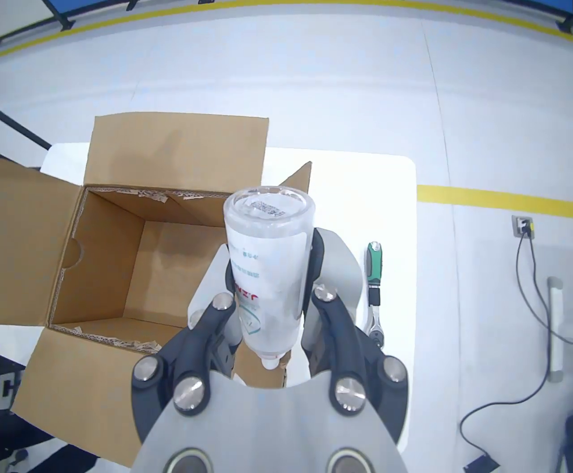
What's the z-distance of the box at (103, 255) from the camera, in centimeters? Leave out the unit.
39.2

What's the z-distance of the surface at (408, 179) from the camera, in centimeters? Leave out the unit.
46.7

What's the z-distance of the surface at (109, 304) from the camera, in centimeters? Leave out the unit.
41.7

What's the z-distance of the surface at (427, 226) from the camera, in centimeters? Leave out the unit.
102.0

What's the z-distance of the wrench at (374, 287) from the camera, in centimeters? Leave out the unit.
41.3

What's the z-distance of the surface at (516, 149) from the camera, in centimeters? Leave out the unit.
111.3

